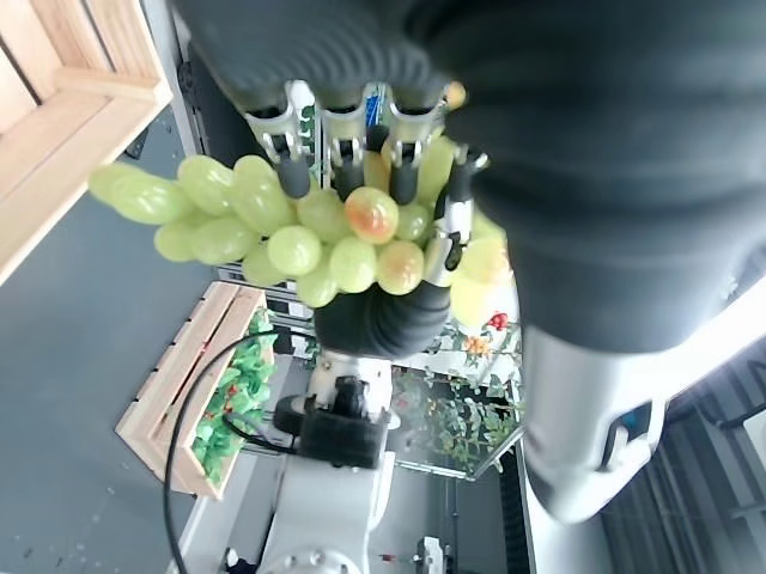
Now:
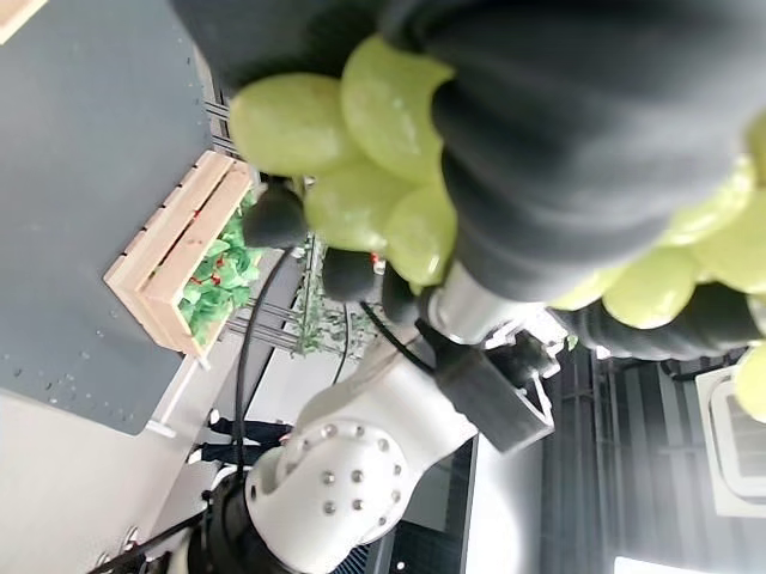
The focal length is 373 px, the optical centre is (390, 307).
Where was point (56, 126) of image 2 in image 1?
[70, 291]
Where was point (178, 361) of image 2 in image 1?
[191, 504]
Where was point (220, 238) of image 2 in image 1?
[231, 365]
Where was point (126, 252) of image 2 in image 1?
[138, 398]
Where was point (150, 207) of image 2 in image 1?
[160, 346]
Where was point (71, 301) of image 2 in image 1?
[81, 462]
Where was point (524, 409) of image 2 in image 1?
moved
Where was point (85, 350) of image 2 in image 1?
[95, 513]
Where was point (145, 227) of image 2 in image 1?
[156, 368]
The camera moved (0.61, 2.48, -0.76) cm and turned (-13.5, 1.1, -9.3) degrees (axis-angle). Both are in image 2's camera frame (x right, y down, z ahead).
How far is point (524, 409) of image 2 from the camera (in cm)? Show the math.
In image 1: it moved, so can't triangulate
Depth ≈ 20.3 cm
